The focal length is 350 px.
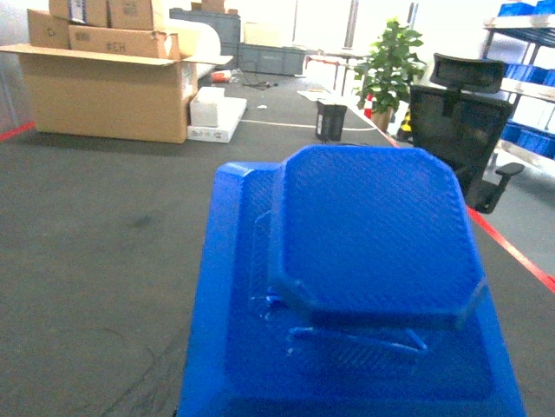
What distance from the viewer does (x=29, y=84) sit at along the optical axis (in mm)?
1019

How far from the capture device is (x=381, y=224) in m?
0.072

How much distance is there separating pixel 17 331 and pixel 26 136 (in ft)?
2.803

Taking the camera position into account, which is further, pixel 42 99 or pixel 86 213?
pixel 42 99

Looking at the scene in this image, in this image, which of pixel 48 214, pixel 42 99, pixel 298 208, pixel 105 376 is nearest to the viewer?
pixel 298 208

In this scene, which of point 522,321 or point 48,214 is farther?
point 48,214

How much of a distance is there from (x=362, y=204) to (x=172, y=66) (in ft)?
3.548

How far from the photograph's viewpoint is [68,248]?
1.979ft

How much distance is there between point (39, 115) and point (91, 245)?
0.702m

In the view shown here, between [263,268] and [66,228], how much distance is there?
2.321 ft

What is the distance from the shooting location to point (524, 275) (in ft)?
2.169

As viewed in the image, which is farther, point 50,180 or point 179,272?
point 50,180

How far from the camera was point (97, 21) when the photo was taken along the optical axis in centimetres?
100.6

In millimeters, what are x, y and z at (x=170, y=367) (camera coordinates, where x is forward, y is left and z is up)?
(415, 137, -180)

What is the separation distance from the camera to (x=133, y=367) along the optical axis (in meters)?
0.409

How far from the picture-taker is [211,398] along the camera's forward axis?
0.216 feet

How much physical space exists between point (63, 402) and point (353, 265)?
1.420 ft

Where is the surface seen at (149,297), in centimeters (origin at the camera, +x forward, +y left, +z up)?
(51.6, 20.0, -12.0)

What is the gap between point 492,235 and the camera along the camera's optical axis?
78.4 centimetres

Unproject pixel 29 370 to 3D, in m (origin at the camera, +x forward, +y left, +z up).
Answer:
(0.397, 0.290, -0.175)

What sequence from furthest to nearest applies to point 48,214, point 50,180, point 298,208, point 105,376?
1. point 50,180
2. point 48,214
3. point 105,376
4. point 298,208

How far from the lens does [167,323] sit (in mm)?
474

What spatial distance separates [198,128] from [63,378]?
0.890m
